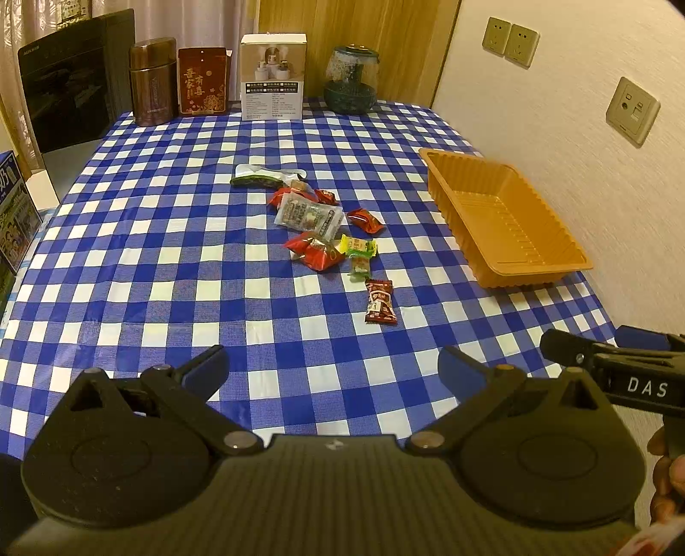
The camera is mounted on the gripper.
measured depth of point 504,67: 20.7in
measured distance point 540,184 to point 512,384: 23.4in
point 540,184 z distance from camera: 20.2in
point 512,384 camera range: 3.1in
